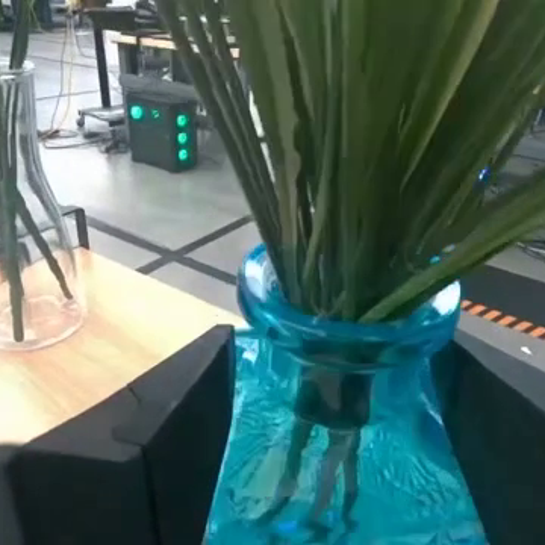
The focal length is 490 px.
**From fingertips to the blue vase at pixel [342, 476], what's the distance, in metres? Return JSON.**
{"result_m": 0.025}

